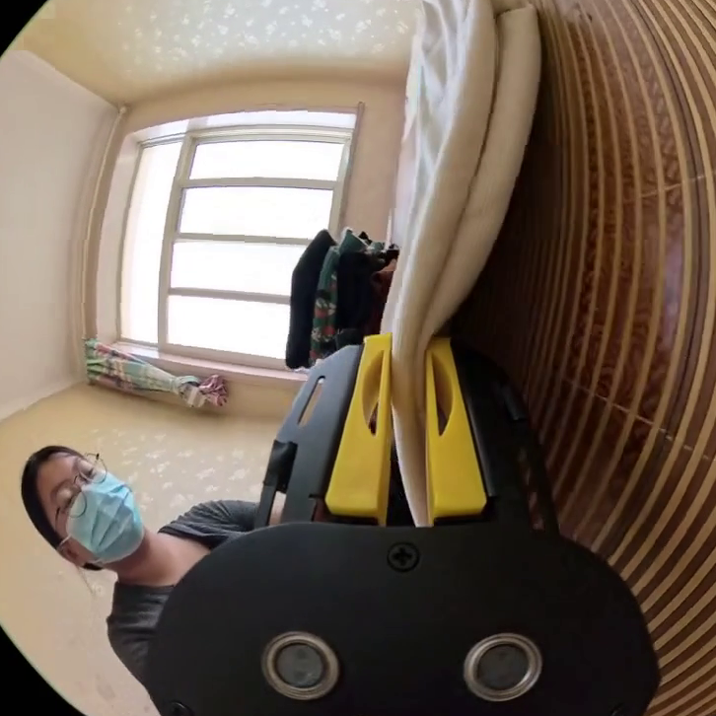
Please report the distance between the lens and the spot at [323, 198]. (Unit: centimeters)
The camera is separated from the spot at [323, 198] by 180.3 cm.
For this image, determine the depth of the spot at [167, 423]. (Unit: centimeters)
The range from the camera to the spot at [167, 423] is 164.0 cm.
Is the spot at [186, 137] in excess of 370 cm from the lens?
nope
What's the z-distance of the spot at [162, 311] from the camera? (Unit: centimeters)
The range from the camera to the spot at [162, 311] is 198.1 cm.
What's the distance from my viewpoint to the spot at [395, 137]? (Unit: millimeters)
The distance between the lens and the spot at [395, 137] is 1412 mm.
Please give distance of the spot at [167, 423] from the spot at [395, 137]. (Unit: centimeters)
The straight-line distance between the spot at [167, 423] and the spot at [395, 137] is 243.9 cm.
